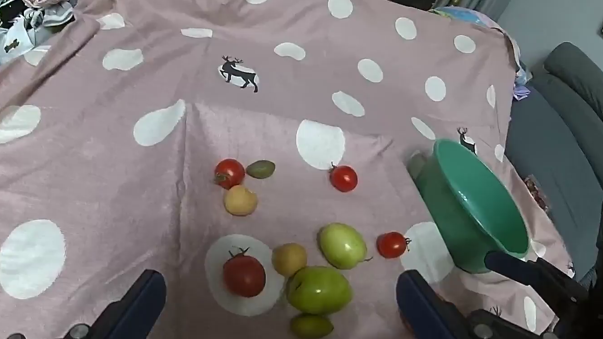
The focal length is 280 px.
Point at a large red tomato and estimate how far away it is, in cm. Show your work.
Pixel: (244, 276)
Opposite edges: (244, 254), (244, 297)
Size in pixels = 297 - 254 = 43 px
Real size ≈ 3.1 cm
Distance = focal length * real size / size in pixels = 280 * 3.1 / 43 = 20.2 cm
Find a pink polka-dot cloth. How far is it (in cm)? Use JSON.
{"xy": [112, 178], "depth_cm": 21.6}
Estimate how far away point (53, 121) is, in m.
0.22
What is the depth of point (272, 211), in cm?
26.3
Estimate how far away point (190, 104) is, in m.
0.27
